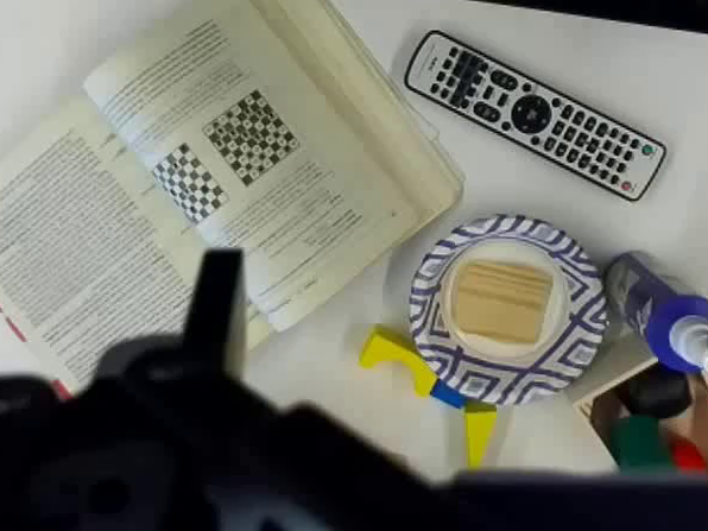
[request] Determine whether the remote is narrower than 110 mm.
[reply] yes
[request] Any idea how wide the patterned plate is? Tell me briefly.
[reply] Just about 147 mm.
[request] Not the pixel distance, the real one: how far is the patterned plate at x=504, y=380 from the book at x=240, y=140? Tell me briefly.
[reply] Looks like 273 mm.
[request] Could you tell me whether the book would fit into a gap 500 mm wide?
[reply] yes
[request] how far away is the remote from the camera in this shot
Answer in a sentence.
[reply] The remote sits about 672 mm away.
